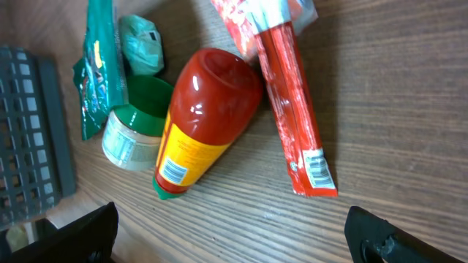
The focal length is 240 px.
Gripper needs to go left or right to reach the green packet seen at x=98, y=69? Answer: Left
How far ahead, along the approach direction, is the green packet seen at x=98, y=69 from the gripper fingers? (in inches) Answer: Approx. 5.8 in
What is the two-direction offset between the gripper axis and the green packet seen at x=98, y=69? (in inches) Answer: Left 4.8 in; up 1.3 in
